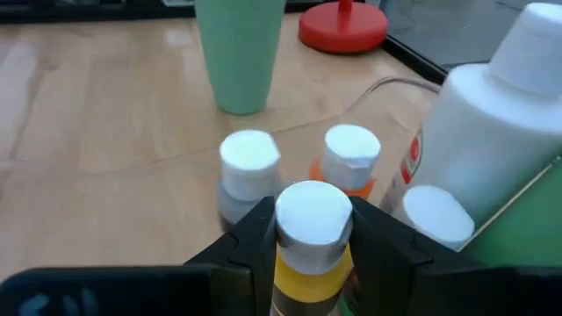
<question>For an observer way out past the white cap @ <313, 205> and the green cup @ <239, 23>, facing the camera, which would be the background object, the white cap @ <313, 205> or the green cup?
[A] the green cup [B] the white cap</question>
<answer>B</answer>
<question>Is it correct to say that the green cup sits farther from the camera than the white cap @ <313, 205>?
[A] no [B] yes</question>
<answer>B</answer>
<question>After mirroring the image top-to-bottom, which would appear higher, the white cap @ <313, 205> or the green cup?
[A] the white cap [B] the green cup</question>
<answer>A</answer>
